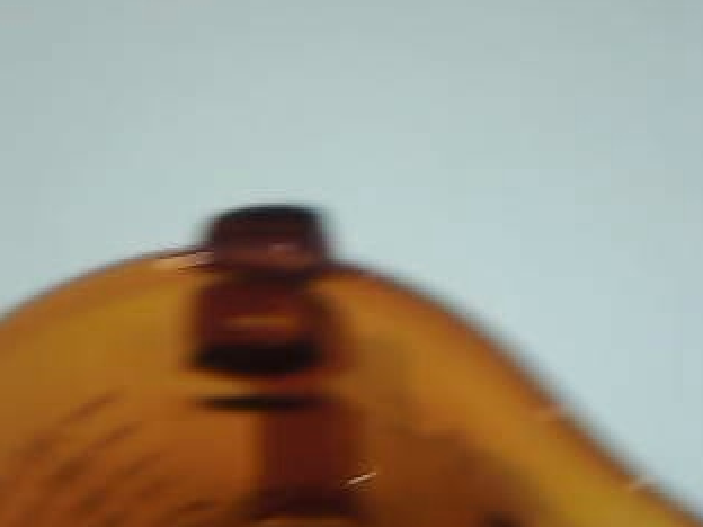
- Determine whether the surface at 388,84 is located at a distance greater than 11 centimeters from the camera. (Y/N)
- Y
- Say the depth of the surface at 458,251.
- It's about 16.3 centimeters away.
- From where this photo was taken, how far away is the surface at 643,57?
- Approximately 18.4 centimeters.
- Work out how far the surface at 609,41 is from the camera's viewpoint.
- That's 18.7 centimeters.
